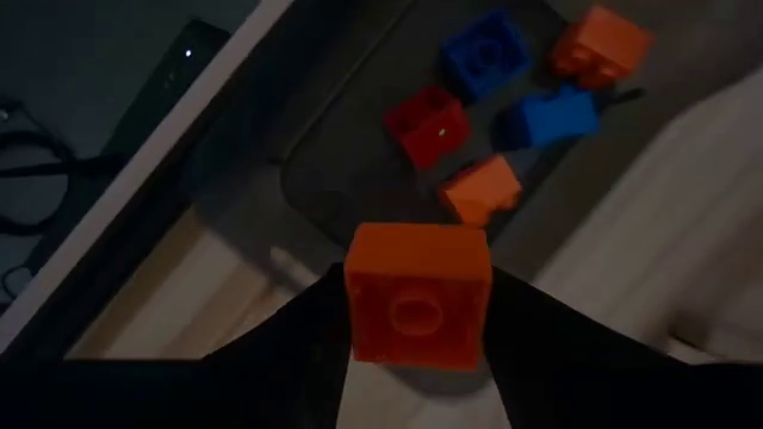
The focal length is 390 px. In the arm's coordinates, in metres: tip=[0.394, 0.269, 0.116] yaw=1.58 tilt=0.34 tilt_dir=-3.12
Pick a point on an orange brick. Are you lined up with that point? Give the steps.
Orange brick: pixel (417, 263)
Going straight down, the gripper lands at: (419, 285)
Error right in the picture ≈ -0.003 m
Error up in the picture ≈ 0.009 m
Picture right, in the arm's axes = (cos(yaw), sin(yaw)) = (cos(1.58), sin(1.58)) = (-0.009, 1.000)
Picture up, in the arm's axes = (-sin(yaw), cos(yaw)) = (-1.000, -0.009)
Move = error right × picture right + error up × picture up = -0.003 × (-0.009, 1.000) + 0.009 × (-1.000, -0.009) = (-0.009, -0.003) m
New position = tip + move = (0.394, 0.269) + (-0.009, -0.003) = (0.385, 0.266) m
Distance to move = √((-0.009)² + (-0.003)²) = 0.009 m
Lined up (within 0.02 m)? 0.009 < 0.02, so yes
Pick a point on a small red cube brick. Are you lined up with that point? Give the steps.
Small red cube brick: pixel (427, 123)
Going straight down, the gripper lands at: (419, 285)
Error right in the picture ≈ 0.009 m
Error up in the picture ≈ 0.062 m
Picture right, in the arm's axes = (cos(yaw), sin(yaw)) = (cos(1.58), sin(1.58)) = (-0.009, 1.000)
Picture up, in the arm's axes = (-sin(yaw), cos(yaw)) = (-1.000, -0.009)
Move = error right × picture right + error up × picture up = 0.009 × (-0.009, 1.000) + 0.062 × (-1.000, -0.009) = (-0.062, 0.008) m
New position = tip + move = (0.394, 0.269) + (-0.062, 0.008) = (0.332, 0.277) m
Distance to move = √((-0.062)² + 0.008²) = 0.063 m
Lined up (within 0.02 m)? 0.063 ≥ 0.02, so no
